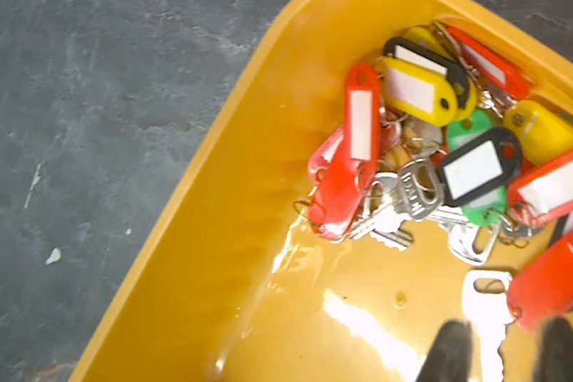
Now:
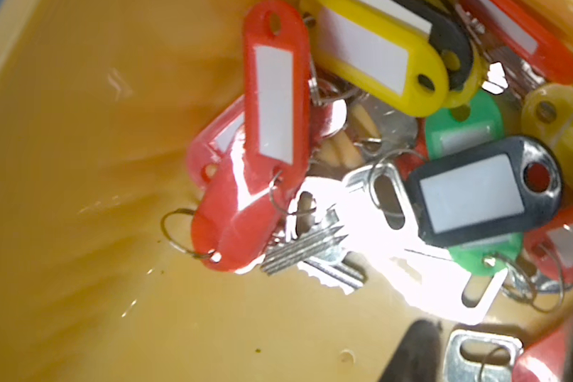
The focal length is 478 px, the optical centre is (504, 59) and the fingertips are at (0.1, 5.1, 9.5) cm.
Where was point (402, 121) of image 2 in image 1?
[432, 131]
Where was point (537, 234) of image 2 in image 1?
[513, 193]
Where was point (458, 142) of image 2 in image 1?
[465, 141]
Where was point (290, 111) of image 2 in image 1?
[369, 129]
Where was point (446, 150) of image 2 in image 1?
[459, 147]
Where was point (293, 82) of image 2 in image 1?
[371, 110]
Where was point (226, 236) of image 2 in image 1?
[329, 213]
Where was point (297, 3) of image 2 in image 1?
[373, 67]
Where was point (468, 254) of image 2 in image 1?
[474, 213]
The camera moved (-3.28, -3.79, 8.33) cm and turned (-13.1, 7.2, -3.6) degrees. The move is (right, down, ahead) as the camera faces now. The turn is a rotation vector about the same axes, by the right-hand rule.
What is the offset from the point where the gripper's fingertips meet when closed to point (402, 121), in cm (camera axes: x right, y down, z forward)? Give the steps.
In image 1: (432, 131)
Lens distortion: small
With the camera's turn undone = (432, 131) rotated by (13.1, -7.2, 3.6) degrees = (369, 15)
Disparity in y = 15 − 121 = -106 px
Pixels from centre = 15 − 59 = -44 px
Depth = (focal length × move down − pixels from centre × move ahead) ÷ disparity = (478 × (-3.79) − (-44) × 8.33) ÷ (-106) = (-1811.62 − (-366.52)) ÷ (-106) = -1445.1 ÷ (-106) = 13.6 cm
Right of the camera ≈ -2.9 cm
Down from the camera ≈ 1.6 cm
From the fingertips = (right, down, depth) − fingertips = (-2.9, 1.6, 13.6) − (0.1, 5.1, 9.5) = (-3.0, -3.5, 4.1) cm
Between the fingers? no
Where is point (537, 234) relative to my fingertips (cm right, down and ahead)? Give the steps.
In image 1: (513, 193)
Lens distortion: small
With the camera's turn undone = (513, 193) rotated by (13.1, -7.2, 3.6) degrees = (448, 79)
Disparity in y = 79 − 234 = -155 px
Pixels from centre = 79 − 59 = 20 px
Depth = (focal length × move down − pixels from centre × move ahead) ÷ disparity = (478 × (-3.79) − 20 × 8.33) ÷ (-155) = (-1811.62 − 166.6) ÷ (-155) = -1978.22 ÷ (-155) = 12.8 cm
Right of the camera ≈ 0.9 cm
Down from the camera ≈ 4.4 cm
From the fingertips = (right, down, depth) − fingertips = (0.9, 4.4, 12.8) − (0.1, 5.1, 9.5) = (0.8, -0.7, 3.3) cm
Between the fingers? no
